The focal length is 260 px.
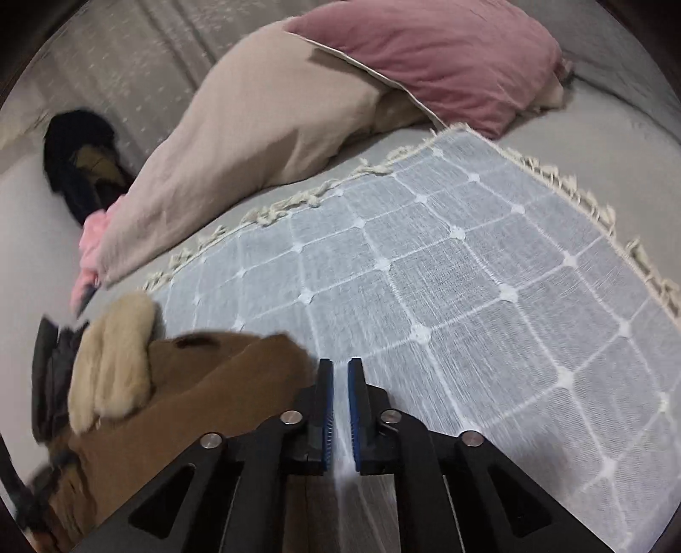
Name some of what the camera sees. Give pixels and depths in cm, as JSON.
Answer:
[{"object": "coat", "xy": [204, 409], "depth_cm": 13.0}, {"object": "white cloth", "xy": [468, 298], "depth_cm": 16.0}]

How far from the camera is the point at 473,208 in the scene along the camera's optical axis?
0.20 metres

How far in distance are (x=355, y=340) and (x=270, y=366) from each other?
62 mm

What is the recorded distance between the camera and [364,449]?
2.64 inches

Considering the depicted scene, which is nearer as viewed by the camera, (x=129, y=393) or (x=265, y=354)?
(x=265, y=354)

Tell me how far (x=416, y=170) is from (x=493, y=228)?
0.13 metres

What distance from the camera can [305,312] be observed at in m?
0.20

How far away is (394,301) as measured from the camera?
0.593 ft

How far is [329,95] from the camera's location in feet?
1.06

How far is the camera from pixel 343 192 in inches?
11.56

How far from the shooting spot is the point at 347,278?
209 millimetres

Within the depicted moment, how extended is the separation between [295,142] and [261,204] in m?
0.11

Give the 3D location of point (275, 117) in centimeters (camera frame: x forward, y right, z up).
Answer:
(33.4, -10.5, 27.7)

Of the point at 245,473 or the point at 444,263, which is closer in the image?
the point at 245,473

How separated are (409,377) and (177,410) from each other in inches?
6.10

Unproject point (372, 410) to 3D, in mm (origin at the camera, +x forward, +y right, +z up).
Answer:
(83, 10, -40)

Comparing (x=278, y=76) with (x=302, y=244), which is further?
(x=278, y=76)

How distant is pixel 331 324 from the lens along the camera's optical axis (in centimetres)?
18.8
